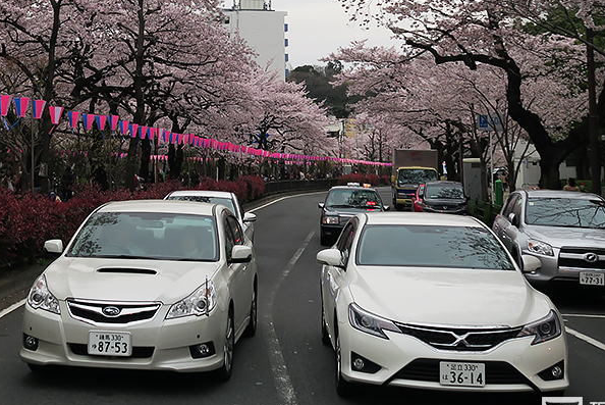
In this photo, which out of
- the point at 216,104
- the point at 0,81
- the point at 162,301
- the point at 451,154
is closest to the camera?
the point at 162,301

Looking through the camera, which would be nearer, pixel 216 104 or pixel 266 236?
pixel 266 236

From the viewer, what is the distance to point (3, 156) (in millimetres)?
28074

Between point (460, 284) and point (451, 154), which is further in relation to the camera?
point (451, 154)

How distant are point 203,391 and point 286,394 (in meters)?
0.69

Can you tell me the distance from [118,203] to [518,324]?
166 inches

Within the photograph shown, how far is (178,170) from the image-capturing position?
3971cm

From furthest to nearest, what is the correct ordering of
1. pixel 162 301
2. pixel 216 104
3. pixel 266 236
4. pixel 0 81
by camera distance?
pixel 216 104 > pixel 0 81 > pixel 266 236 > pixel 162 301

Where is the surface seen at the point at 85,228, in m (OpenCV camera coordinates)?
(-2.18, 0.26, 7.35)

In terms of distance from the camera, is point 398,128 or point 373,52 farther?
point 398,128

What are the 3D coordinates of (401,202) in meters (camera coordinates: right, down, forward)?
(4.72, -0.02, 36.03)

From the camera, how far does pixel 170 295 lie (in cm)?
606

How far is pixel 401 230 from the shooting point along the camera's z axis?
295 inches

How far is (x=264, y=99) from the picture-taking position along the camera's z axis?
2019 inches

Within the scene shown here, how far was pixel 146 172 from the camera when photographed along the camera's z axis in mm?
33518

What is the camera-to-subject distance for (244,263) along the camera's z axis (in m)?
7.81

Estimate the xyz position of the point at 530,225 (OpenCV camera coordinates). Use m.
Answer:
(3.62, 0.36, 12.17)

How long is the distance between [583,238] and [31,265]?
9024 millimetres

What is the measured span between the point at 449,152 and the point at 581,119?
17.0m

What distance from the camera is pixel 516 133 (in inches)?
1540

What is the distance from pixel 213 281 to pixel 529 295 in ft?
8.62

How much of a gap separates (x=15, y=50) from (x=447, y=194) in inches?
629

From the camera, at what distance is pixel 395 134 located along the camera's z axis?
6347 centimetres
